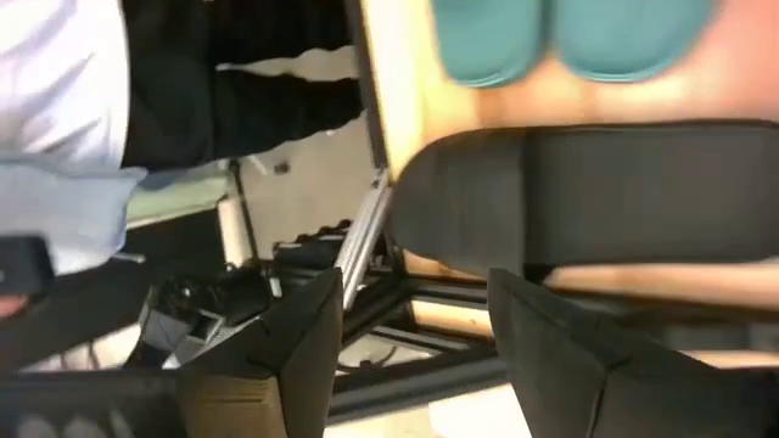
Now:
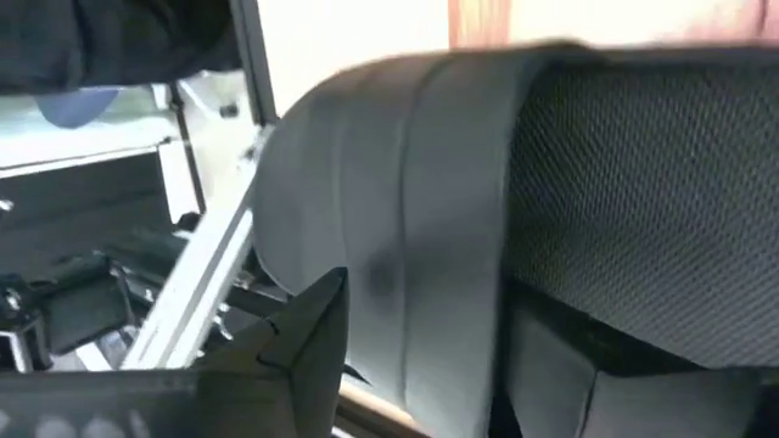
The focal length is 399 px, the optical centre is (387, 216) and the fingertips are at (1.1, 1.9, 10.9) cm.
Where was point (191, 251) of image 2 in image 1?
[349, 239]
